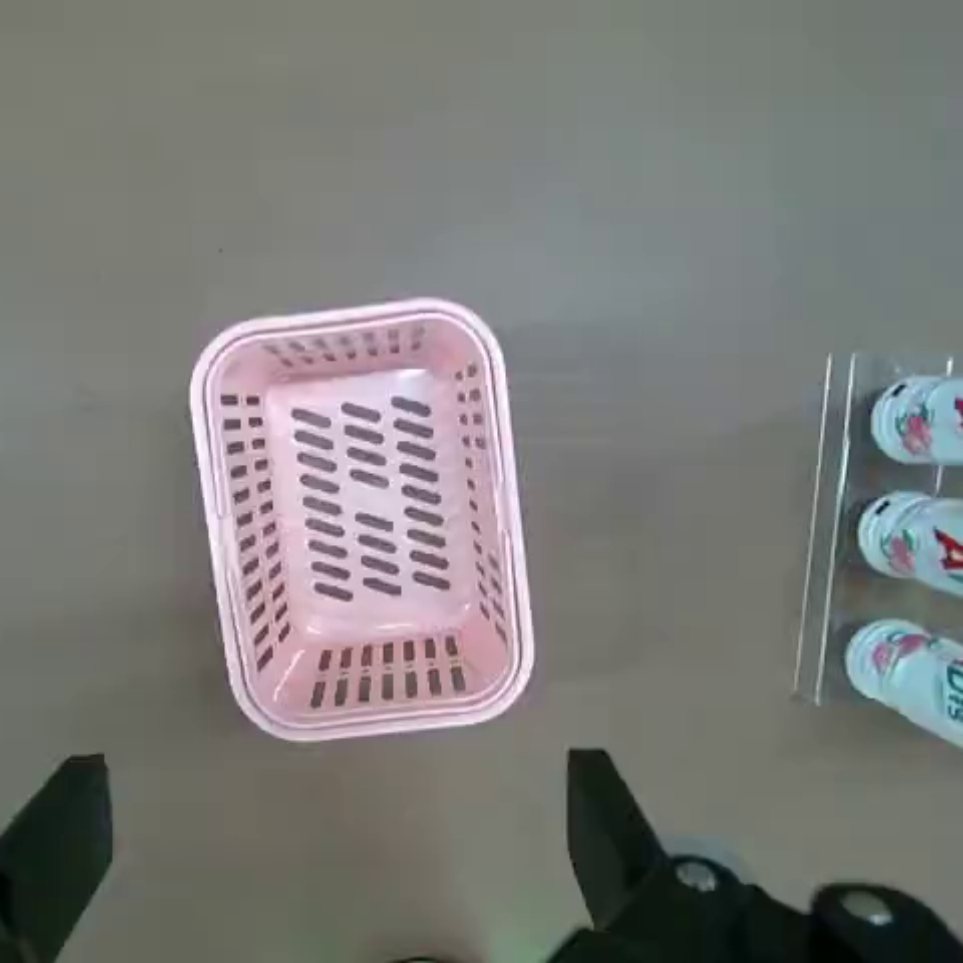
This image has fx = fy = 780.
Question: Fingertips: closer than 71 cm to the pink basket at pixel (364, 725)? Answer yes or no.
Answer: Yes.

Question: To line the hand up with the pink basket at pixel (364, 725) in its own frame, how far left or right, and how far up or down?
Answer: Left 0.8 cm, down 14.2 cm.

